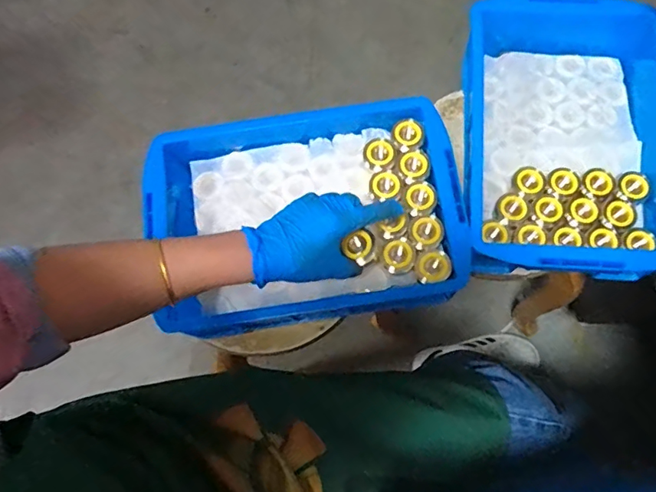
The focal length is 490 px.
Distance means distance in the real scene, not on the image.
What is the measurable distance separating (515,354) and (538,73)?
21.38 inches

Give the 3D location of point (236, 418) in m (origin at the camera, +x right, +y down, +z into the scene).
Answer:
(-0.081, 0.154, 0.448)

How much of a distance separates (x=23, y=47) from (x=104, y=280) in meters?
1.245

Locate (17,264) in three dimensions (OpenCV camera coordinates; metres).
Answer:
(-0.222, 0.013, 0.374)

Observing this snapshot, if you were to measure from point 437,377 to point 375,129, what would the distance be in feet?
1.005

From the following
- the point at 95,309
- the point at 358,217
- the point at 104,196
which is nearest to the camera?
the point at 95,309

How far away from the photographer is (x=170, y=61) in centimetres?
128.5

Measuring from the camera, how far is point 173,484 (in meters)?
0.404

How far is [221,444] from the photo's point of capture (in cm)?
43.5

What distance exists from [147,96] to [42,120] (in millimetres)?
259

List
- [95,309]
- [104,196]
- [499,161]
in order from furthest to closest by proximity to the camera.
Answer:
[104,196] > [499,161] > [95,309]

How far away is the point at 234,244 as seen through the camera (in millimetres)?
440

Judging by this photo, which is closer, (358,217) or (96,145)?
(358,217)

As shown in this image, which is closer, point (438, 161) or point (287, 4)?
point (438, 161)

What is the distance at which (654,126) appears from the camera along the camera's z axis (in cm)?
59.7

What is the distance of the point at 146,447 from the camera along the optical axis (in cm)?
41.3

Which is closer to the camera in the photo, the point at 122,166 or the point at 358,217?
the point at 358,217

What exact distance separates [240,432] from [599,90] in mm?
620

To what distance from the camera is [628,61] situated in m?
0.639

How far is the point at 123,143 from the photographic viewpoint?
123.4 cm

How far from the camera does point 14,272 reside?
37.2cm

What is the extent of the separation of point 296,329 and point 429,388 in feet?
0.615

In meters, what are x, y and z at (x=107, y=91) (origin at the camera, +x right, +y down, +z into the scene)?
(-0.557, -0.393, 1.305)
